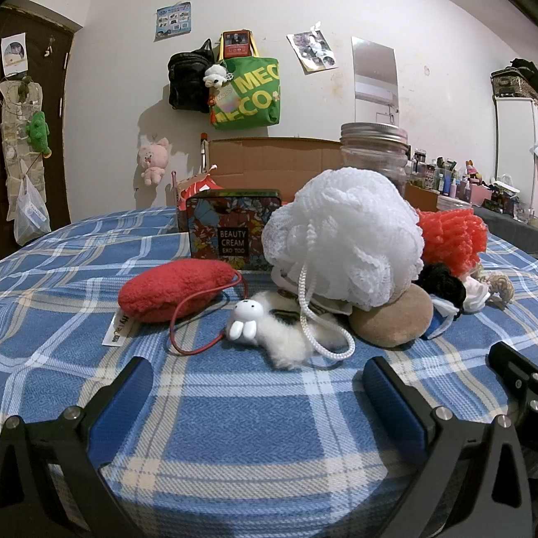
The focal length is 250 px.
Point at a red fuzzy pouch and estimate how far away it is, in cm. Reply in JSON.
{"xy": [174, 289], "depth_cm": 12.7}
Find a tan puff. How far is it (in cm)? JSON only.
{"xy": [393, 314], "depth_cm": 12.7}
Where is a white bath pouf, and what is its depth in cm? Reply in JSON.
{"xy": [344, 236], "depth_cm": 10.9}
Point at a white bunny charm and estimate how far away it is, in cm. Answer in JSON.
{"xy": [245, 323], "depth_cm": 12.4}
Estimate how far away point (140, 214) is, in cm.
45.1
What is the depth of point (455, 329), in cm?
13.1
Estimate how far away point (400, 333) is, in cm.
11.9
